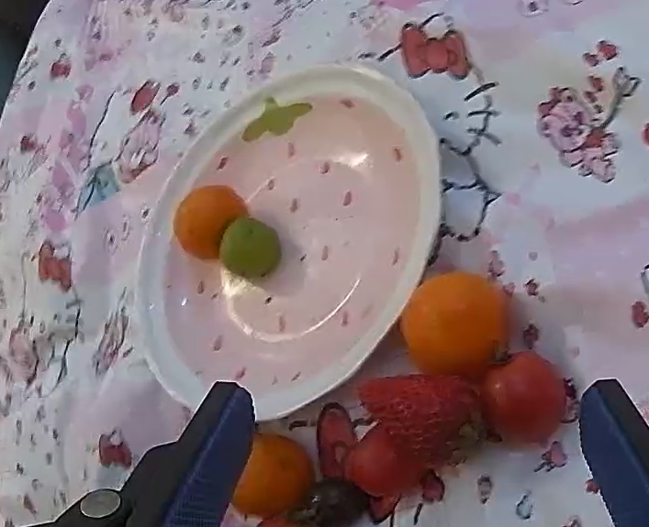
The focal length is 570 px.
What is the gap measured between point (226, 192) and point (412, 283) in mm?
132

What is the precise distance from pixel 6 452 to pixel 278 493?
0.270 metres

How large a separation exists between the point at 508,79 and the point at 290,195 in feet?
0.459

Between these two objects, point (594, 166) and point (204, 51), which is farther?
point (204, 51)

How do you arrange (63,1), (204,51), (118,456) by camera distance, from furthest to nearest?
(63,1), (204,51), (118,456)

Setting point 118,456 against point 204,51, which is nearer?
point 118,456

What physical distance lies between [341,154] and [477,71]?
3.59 inches

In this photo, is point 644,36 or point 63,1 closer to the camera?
point 644,36

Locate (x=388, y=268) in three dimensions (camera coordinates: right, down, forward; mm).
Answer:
(30, 3, 265)

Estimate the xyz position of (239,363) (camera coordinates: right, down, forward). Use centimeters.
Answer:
(-4.6, 5.3, 29.6)

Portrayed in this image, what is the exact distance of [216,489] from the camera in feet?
0.320

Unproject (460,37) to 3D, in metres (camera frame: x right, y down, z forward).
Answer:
(0.066, -0.115, 0.263)

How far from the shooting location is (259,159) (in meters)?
0.346

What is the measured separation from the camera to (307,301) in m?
0.291

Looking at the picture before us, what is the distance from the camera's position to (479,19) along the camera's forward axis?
0.261 metres

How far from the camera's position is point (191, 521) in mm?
86

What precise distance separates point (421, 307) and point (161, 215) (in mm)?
206

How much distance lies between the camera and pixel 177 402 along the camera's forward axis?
0.303 meters

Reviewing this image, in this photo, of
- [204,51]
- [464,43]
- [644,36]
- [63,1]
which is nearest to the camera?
[644,36]

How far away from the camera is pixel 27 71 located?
525 millimetres

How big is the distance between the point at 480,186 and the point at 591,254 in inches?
2.67

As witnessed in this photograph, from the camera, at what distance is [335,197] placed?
0.306m

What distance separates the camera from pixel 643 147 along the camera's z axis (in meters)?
0.201
